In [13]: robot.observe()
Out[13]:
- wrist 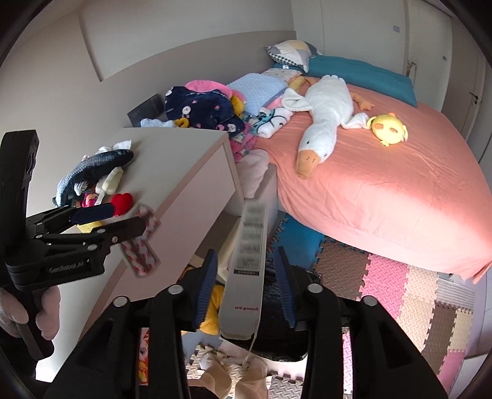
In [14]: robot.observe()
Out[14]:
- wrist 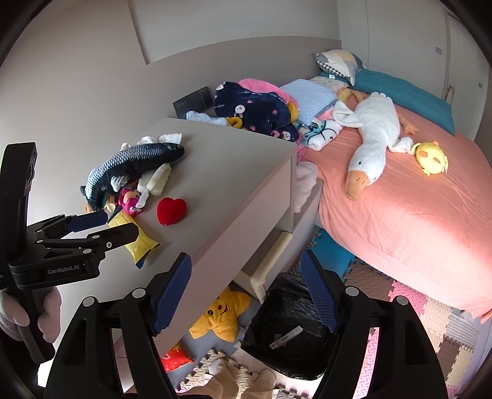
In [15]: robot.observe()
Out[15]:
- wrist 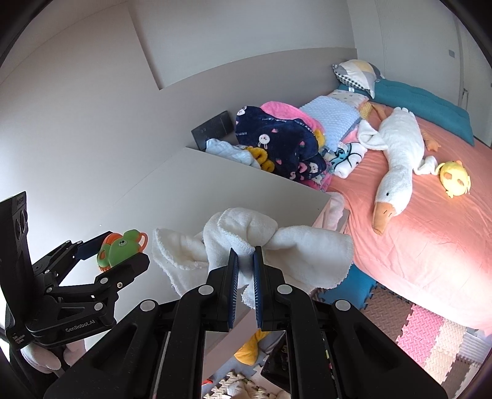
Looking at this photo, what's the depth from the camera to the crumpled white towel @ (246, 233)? 123 millimetres
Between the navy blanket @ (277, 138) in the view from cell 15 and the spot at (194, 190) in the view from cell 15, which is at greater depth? The navy blanket @ (277, 138) in the view from cell 15
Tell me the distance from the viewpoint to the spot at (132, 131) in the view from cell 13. 497 millimetres
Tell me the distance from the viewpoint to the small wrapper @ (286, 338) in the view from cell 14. 652 millimetres
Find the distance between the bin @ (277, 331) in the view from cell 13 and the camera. 674 millimetres
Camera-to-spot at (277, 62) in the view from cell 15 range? 711 millimetres
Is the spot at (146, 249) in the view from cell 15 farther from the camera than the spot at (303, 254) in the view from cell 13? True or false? False
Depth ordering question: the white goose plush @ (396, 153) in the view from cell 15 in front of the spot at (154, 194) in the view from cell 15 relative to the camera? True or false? False
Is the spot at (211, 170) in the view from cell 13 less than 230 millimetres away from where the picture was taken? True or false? False
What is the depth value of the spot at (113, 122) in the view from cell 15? 380 millimetres
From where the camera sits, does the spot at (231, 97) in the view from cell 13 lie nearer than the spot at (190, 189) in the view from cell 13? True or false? False
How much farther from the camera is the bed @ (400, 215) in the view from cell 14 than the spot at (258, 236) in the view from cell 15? 406 millimetres
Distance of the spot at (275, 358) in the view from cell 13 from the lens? 480 millimetres
